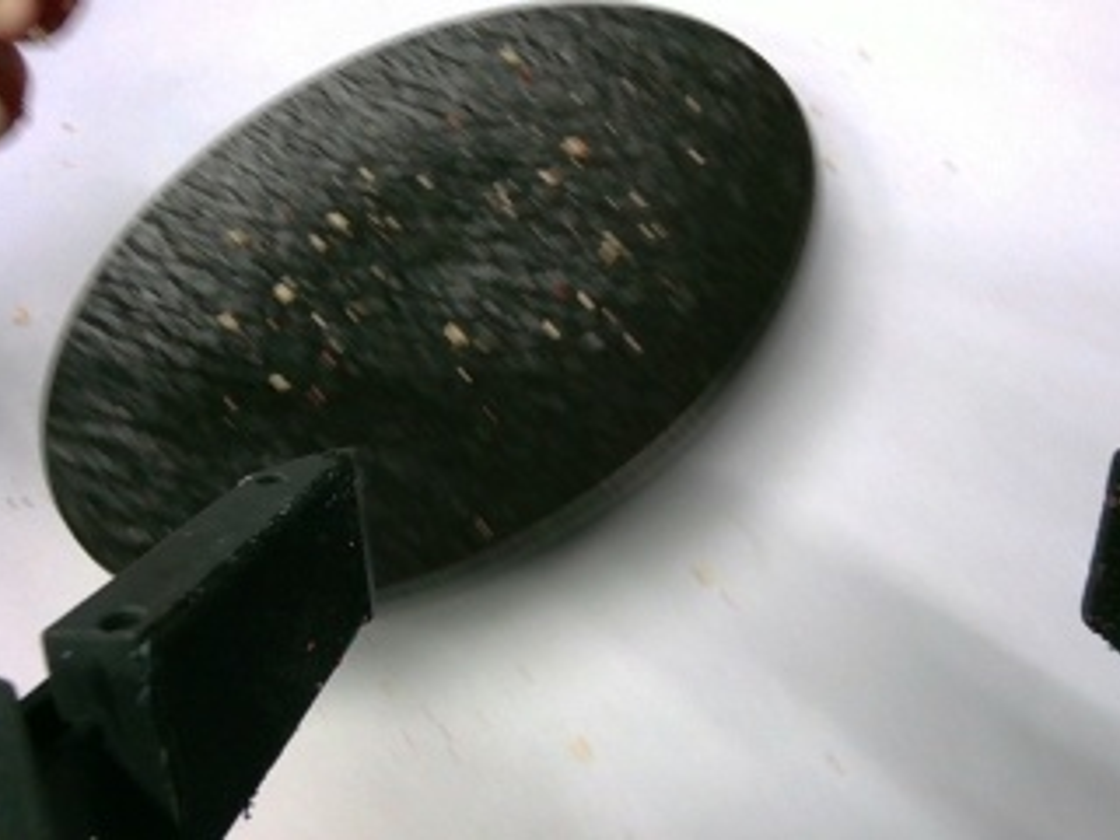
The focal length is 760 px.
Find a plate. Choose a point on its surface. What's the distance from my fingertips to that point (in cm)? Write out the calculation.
Where the fingertips would meet: pixel (716, 464), depth: about 11.2 cm
Plate: pixel (442, 264), depth: about 21.0 cm
Ahead = object depth - fingertip depth = 21.0 - 11.2 = 9.8 cm
Right of the fingertips: about -6.8 cm
Down from the fingertips: about -4.9 cm
Straight-line distance = sqrt(ahead^2 + right^2 + down^2) = sqrt(9.8^2 + (-6.8)^2 + (-4.9)^2) = 12.9 cm
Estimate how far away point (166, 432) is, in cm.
19.0
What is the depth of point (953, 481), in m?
0.150
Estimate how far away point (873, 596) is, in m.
0.141
